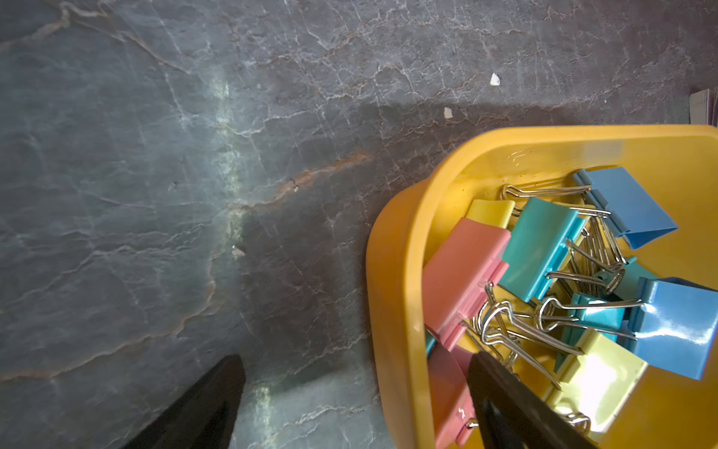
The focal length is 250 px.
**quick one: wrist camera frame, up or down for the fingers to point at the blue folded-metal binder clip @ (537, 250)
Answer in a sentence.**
From the wrist cam's viewpoint, getting the tool on the blue folded-metal binder clip @ (537, 250) means going up.

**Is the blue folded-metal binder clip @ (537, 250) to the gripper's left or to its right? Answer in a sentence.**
With respect to the fingers, the blue folded-metal binder clip @ (537, 250) is located on the right.

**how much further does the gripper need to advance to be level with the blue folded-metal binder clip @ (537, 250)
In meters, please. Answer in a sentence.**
The forward distance from the fingertips along the gripper's pointing direction to the blue folded-metal binder clip @ (537, 250) is 0.054 m.

